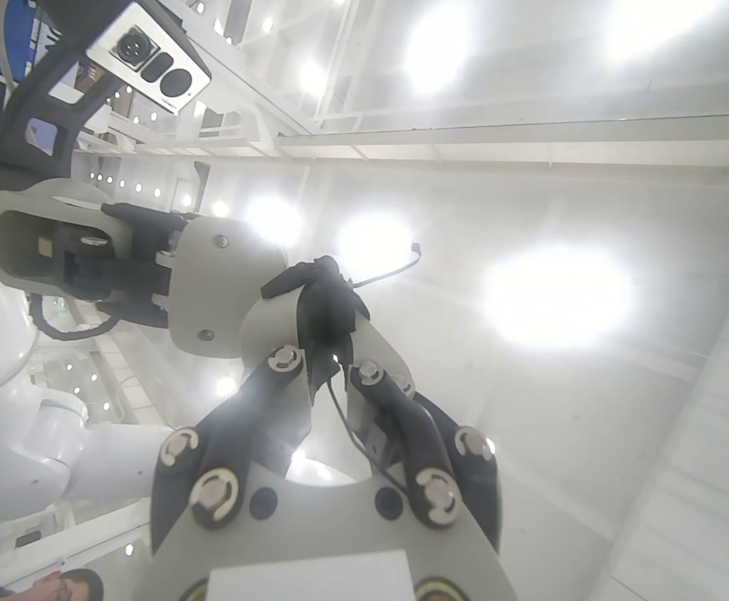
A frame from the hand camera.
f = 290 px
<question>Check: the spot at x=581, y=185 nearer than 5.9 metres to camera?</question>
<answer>yep</answer>
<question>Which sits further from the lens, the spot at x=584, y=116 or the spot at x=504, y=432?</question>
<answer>The spot at x=504, y=432 lies farther out.</answer>
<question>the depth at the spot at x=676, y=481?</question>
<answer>Close to 4.15 metres.</answer>
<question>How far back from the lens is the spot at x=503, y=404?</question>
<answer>Around 4.60 metres.</answer>
